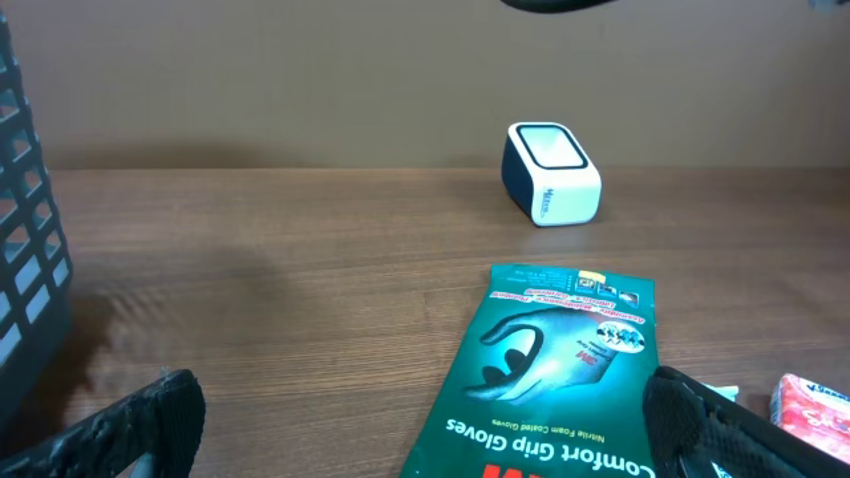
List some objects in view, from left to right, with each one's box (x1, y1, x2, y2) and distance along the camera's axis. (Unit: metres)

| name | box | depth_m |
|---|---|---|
| gray plastic basket | [0, 12, 72, 428] | 0.263 |
| green glove package | [401, 264, 659, 478] | 0.278 |
| pink package | [770, 374, 850, 463] | 0.256 |

